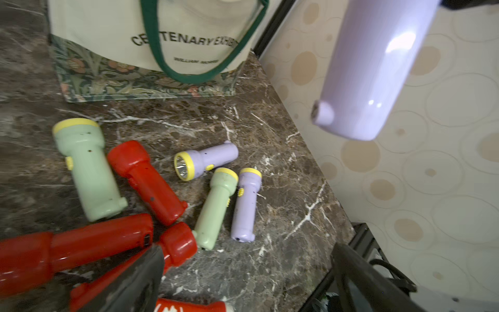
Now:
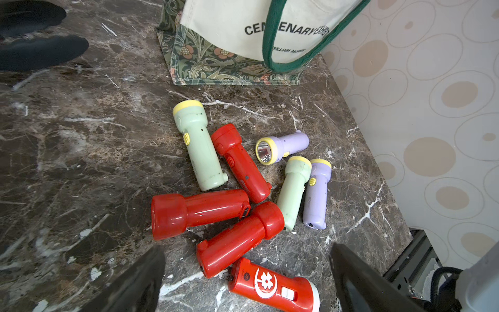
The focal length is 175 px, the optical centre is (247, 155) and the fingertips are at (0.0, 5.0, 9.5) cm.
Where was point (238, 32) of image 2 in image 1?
[125, 43]
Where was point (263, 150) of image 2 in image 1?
[181, 165]
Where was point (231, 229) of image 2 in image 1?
[121, 265]
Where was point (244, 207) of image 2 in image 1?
[143, 234]
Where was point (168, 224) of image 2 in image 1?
[17, 275]
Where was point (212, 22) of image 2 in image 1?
[92, 33]
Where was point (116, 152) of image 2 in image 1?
out of view
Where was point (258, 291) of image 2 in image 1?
out of view
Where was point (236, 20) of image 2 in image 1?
[118, 30]
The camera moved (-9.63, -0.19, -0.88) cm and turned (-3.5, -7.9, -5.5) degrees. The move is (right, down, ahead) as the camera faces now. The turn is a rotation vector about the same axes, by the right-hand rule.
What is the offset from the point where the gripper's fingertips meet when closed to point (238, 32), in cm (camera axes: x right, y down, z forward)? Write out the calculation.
Same point in image 1: (125, 43)
Lens distortion: small
Without the rotation = (125, 43) rotated by (3.5, 7.9, 5.5) degrees = (165, 27)
Shift in x = 165 - 238 = -73 px
Pixels from centre = 165 - 247 = -82 px
Depth = (focal length * move right - pixels from centre * move ahead) / shift = (175 * (-9.63) - (-82) * (-0.88)) / (-73) = (-1685.25 - 72.16) / (-73) = -1757.41 / (-73) = 24.1 cm
Right of the camera ≈ -1.2 cm
Down from the camera ≈ -15.9 cm
From the fingertips = (right, down, depth) - fingertips = (-1.2, -15.9, 24.1) - (0.0, 5.0, 9.5) = (-1.2, -20.9, 14.6) cm
Between the fingers? no
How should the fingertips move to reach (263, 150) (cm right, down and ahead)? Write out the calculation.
Same point in image 1: (181, 165)
Lens distortion: small
Without the rotation = (181, 165) rotated by (3.5, 7.9, 5.5) degrees = (207, 149)
Shift in x = 207 - 263 = -56 px
Pixels from centre = 207 - 247 = -40 px
Depth = (focal length * move right - pixels from centre * move ahead) / shift = (175 * (-9.63) - (-40) * (-0.88)) / (-56) = (-1685.25 - 35.2) / (-56) = -1720.45 / (-56) = 30.7 cm
Right of the camera = (x - centre x) * depth / focal length = (263 - 247) * 30.7 / 175 = 2.8 cm
Down from the camera = (y - centre y) * depth / focal length = (150 - 155) * 30.7 / 175 = -0.9 cm
From the fingertips = (right, down, depth) - fingertips = (2.8, -0.9, 30.7) - (0.0, 5.0, 9.5) = (2.8, -5.9, 21.2) cm
Between the fingers? no
